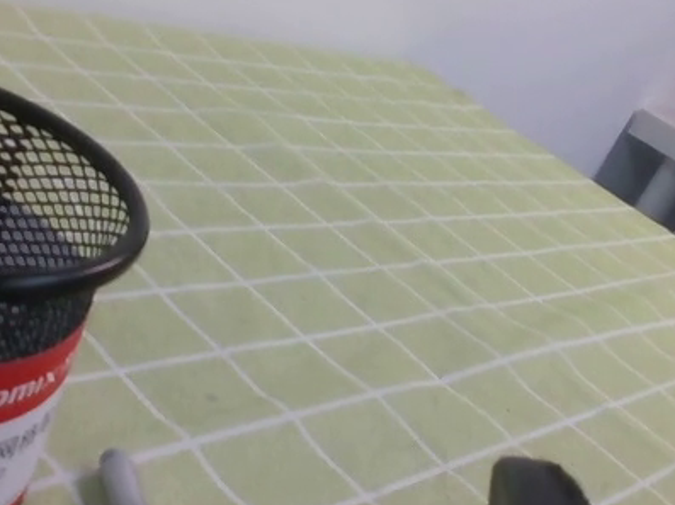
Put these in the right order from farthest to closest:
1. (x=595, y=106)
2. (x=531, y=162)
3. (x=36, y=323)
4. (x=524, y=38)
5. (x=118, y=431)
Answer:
(x=595, y=106)
(x=524, y=38)
(x=531, y=162)
(x=118, y=431)
(x=36, y=323)

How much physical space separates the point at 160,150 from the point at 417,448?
0.220 metres

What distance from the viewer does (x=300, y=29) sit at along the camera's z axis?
79.4 centimetres

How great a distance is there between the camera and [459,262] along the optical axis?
55.2cm

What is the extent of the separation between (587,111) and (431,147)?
0.521 metres

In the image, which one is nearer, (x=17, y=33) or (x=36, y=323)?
(x=36, y=323)

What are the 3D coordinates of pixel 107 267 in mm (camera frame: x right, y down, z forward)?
(-46, 3, 203)

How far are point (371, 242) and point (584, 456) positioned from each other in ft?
0.521

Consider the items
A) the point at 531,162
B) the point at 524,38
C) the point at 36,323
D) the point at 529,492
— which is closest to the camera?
the point at 529,492

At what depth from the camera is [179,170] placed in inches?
19.84

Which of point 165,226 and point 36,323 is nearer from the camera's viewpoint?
point 36,323

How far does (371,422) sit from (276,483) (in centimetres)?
6.4

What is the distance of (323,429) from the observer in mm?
361

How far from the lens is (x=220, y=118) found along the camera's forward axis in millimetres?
593

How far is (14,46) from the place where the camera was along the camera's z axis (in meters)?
0.556

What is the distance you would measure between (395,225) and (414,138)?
166mm

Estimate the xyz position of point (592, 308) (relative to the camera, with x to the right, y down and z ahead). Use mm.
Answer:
(139, 31, 572)

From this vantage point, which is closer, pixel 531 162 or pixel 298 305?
pixel 298 305

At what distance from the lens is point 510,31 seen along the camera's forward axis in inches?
38.92

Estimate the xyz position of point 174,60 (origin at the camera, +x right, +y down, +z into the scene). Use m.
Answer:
(-0.102, -0.119, 0.645)

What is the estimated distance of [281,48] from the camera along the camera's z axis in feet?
2.534

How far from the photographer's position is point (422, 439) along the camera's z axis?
38.3 cm

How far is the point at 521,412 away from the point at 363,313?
79 mm
